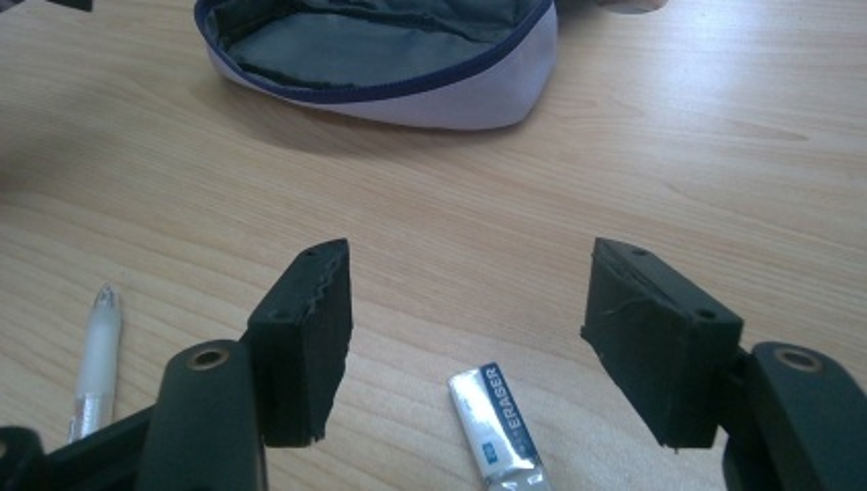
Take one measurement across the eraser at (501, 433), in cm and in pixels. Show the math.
Real size ≈ 1.7 cm
Opposite edges: (471, 445), (524, 424)
Size in the image = sqrt((524 - 471)^2 + (445 - 424)^2) = 57 px
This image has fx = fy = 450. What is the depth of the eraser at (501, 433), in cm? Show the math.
Distance = focal length * real size / size in the image = 450 * 1.7 / 57 = 13.4 cm
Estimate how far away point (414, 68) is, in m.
0.266
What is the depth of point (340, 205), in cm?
21.3
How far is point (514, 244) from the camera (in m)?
0.188
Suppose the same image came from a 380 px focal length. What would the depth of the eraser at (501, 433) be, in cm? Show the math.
Distance = focal length * real size / size in the image = 380 * 1.7 / 57 = 11.3 cm
